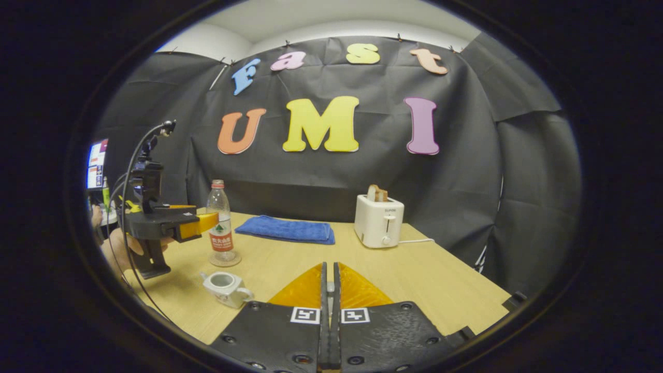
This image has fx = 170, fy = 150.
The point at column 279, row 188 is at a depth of 77 cm.
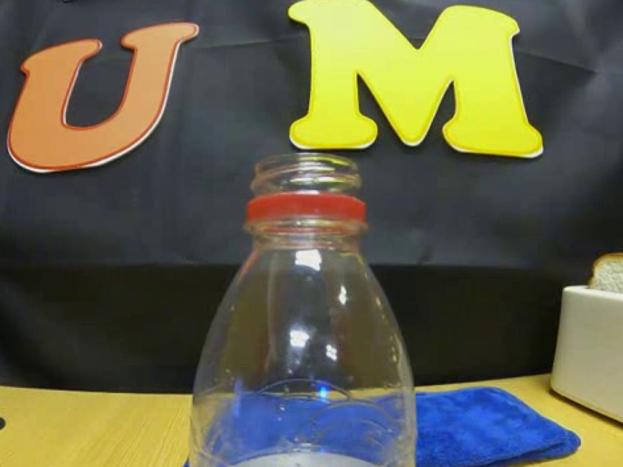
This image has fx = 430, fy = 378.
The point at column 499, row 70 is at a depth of 52 cm.
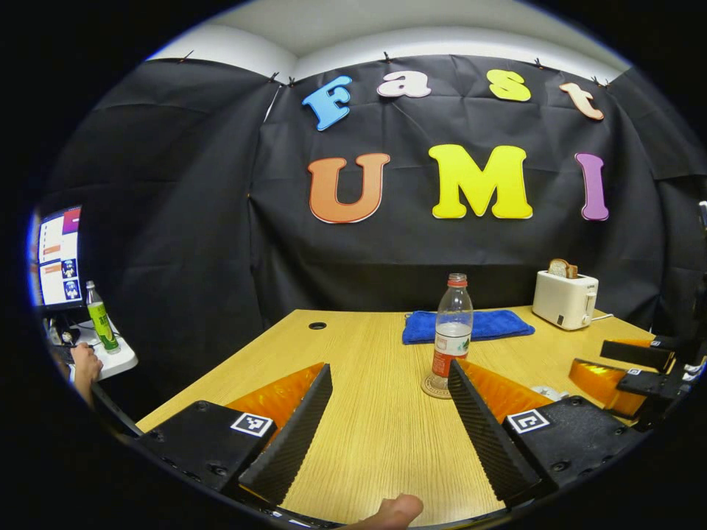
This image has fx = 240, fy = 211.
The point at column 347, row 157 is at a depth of 76 cm.
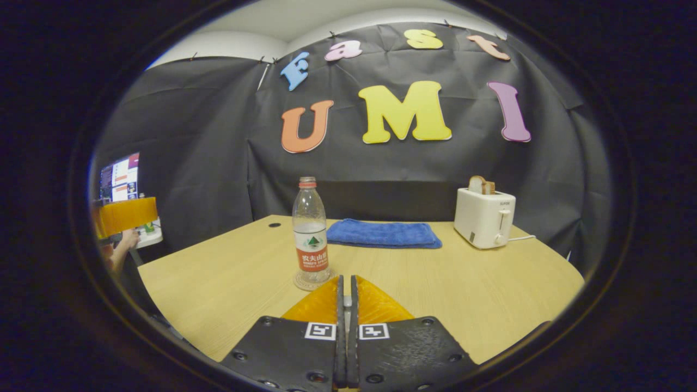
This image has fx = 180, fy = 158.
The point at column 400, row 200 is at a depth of 68 cm.
